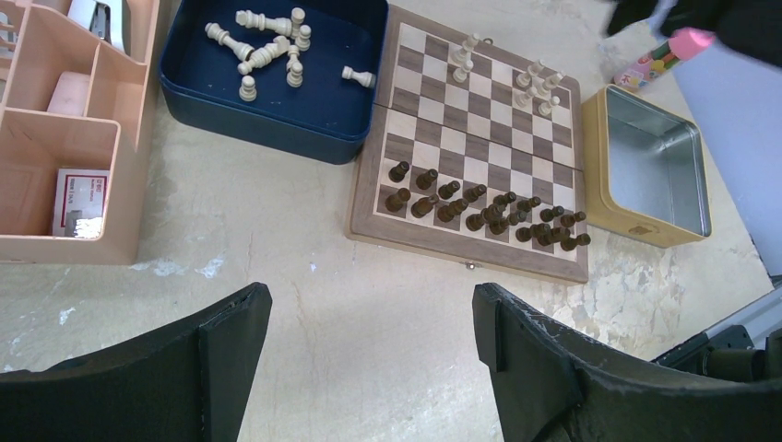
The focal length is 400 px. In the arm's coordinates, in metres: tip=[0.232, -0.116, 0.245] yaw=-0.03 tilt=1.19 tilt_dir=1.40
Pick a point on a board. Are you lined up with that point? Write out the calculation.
Board: pixel (452, 128)
Going straight down, the gripper lands at: (297, 333)
Offset right in the image ≈ 0.149 m
Offset up in the image ≈ 0.226 m
Image right, in the arm's axes = (cos(yaw), sin(yaw)) = (cos(-0.03), sin(-0.03)) = (1.000, -0.030)
Image up, in the arm's axes = (-sin(yaw), cos(yaw)) = (0.030, 1.000)
Move = offset right · image right + offset up · image up = 0.149 · (1.000, -0.030) + 0.226 · (0.030, 1.000) = (0.156, 0.222) m
Target = tip + move = (0.232, -0.116) + (0.156, 0.222) = (0.388, 0.106) m
Length of the move = √(0.156² + 0.222²) = 0.271 m
Lined up (within 0.02 m)? 0.271 ≥ 0.02, so no
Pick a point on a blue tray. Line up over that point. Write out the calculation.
Blue tray: pixel (196, 71)
Going straight down, the gripper lands at: (297, 333)
Offset right in the image ≈ -0.118 m
Offset up in the image ≈ 0.243 m
Image right, in the arm's axes = (cos(yaw), sin(yaw)) = (cos(-0.03), sin(-0.03)) = (1.000, -0.030)
Image up, in the arm's axes = (-sin(yaw), cos(yaw)) = (0.030, 1.000)
Move = offset right · image right + offset up · image up = -0.118 · (1.000, -0.030) + 0.243 · (0.030, 1.000) = (-0.111, 0.247) m
Target = tip + move = (0.232, -0.116) + (-0.111, 0.247) = (0.121, 0.131) m
Length of the move = √((-0.111)² + 0.247²) = 0.271 m
Lined up already (within 0.02 m)? 0.271 ≥ 0.02, so no
